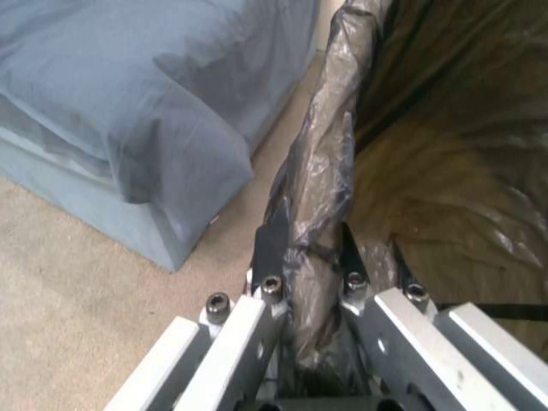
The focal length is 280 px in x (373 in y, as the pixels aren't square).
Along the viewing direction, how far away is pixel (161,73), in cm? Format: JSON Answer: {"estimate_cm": 33.5}
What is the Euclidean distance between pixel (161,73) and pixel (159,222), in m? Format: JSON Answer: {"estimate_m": 0.179}
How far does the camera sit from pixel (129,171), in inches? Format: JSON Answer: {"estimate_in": 13.0}
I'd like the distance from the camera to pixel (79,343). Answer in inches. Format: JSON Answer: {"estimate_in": 18.2}
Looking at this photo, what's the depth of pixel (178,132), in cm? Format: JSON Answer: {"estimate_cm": 34.3}
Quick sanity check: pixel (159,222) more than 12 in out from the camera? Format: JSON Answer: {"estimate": true}
